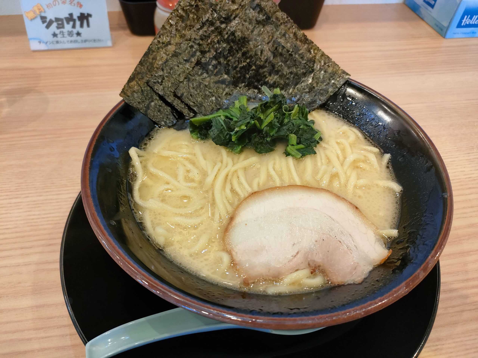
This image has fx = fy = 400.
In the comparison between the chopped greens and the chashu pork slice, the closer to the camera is the chashu pork slice.
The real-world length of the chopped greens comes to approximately 9 cm.
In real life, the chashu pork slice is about 9 cm long.
